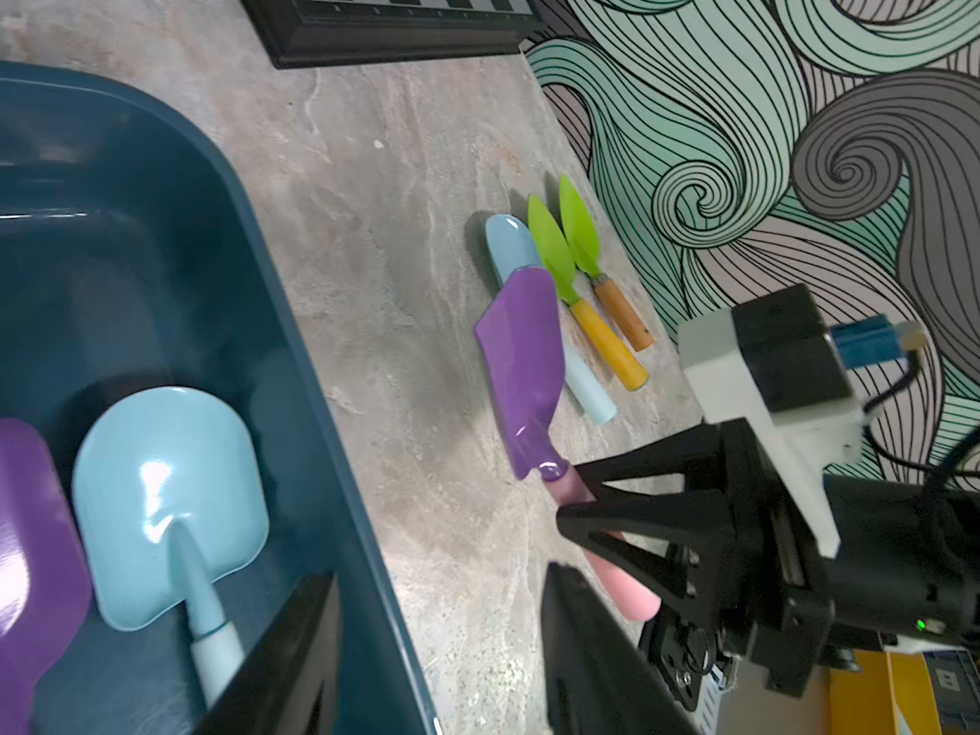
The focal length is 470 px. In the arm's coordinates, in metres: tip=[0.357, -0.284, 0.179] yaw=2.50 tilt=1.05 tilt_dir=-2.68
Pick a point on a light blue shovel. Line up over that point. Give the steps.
Light blue shovel: at (506, 239)
Going straight down, the gripper lands at: (218, 561)
Error right in the image ≈ 0.196 m
Error up in the image ≈ 0.229 m
Image right, in the arm's axes = (cos(yaw), sin(yaw)) = (cos(2.50), sin(2.50)) = (-0.801, 0.598)
Image up, in the arm's axes = (-sin(yaw), cos(yaw)) = (-0.598, -0.801)
Move = error right × image right + error up × image up = 0.196 × (-0.801, 0.598) + 0.229 × (-0.598, -0.801) = (-0.294, -0.066) m
Target = tip + move = (0.357, -0.284) + (-0.294, -0.066) = (0.063, -0.350) m
Length of the move = √((-0.294)² + (-0.066)²) = 0.301 m
Lined up before moving (within 0.02 m)? 0.301 ≥ 0.02, so no
